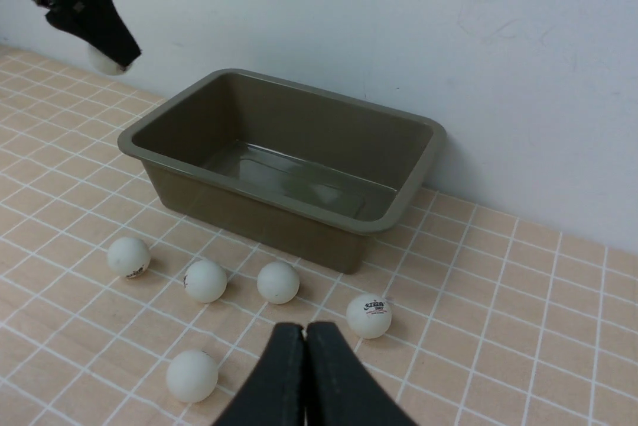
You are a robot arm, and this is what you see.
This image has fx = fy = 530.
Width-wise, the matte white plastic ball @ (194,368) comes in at 3.9 centimetres.
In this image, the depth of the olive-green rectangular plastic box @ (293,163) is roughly 69.5 centimetres.
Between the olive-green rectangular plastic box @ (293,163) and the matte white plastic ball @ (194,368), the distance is 35.0 centimetres.
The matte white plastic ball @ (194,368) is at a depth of 41.1 centimetres.
